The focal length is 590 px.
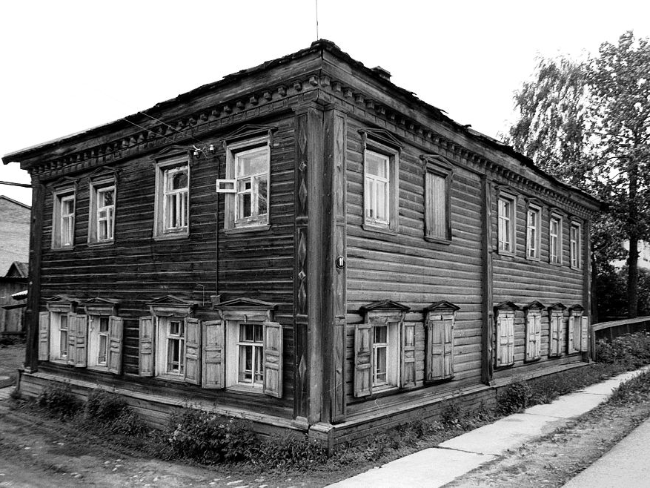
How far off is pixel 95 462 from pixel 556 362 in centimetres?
1509

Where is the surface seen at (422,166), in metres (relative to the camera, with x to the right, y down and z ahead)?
(2.21, -1.75, 13.26)

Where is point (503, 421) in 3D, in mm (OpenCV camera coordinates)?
(4125, 4100, 13542)

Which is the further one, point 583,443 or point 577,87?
point 577,87

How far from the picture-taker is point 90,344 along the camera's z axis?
15.2 metres

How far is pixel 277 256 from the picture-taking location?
10960mm

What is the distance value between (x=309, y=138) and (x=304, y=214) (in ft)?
4.50

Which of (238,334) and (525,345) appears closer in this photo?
(238,334)

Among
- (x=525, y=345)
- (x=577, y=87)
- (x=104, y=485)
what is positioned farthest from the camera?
(x=577, y=87)

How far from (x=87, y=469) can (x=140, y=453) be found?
44.5 inches

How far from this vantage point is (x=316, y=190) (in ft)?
34.3

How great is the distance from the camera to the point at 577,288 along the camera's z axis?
73.0ft

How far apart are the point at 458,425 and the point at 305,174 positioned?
6563mm

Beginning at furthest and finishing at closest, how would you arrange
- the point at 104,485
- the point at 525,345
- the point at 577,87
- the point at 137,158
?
1. the point at 577,87
2. the point at 525,345
3. the point at 137,158
4. the point at 104,485

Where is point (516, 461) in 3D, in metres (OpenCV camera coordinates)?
(3.17, 3.60, 9.71)

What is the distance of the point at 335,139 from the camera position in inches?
415

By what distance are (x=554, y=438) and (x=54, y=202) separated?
14.2m

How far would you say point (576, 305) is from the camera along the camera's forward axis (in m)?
21.7

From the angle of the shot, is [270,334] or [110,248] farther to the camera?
[110,248]

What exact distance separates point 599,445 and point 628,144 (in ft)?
80.6

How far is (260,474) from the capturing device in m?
9.72

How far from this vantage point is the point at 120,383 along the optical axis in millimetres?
14169

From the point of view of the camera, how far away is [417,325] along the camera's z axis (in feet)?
42.3
